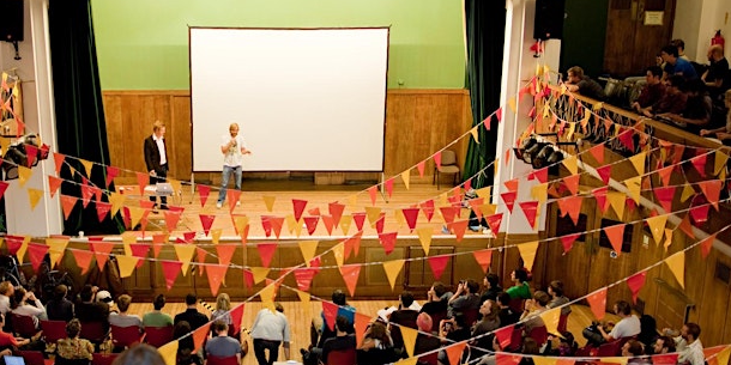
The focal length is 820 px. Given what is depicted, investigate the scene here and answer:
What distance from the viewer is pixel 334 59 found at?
12.8m

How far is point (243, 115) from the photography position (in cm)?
1285

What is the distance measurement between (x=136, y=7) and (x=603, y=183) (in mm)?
7800

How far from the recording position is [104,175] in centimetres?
1143

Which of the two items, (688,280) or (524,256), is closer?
(524,256)

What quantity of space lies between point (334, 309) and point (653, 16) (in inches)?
329

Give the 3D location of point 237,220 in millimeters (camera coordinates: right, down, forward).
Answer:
(-1718, 517, 10949)

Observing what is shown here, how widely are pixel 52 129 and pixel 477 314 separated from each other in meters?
6.21

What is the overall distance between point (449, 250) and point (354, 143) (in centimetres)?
274

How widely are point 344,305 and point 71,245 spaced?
415 centimetres

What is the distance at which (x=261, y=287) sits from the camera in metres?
11.0

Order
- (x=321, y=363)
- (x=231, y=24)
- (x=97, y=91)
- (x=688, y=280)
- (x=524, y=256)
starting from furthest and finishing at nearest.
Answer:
(x=231, y=24)
(x=97, y=91)
(x=688, y=280)
(x=321, y=363)
(x=524, y=256)

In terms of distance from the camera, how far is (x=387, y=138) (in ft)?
45.4

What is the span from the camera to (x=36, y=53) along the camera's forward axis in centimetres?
1044

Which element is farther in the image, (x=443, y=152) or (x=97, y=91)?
(x=443, y=152)

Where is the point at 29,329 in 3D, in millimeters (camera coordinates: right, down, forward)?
(-3430, 1509, 8135)

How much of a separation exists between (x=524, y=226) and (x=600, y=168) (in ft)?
8.96

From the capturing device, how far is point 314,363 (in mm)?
7962

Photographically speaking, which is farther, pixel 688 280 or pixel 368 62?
pixel 368 62

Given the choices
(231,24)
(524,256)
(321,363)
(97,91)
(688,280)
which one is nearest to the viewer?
(524,256)

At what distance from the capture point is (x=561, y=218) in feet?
39.1

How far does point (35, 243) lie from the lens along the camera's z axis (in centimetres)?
722

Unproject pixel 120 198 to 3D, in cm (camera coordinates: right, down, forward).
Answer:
(-293, 19, 960)
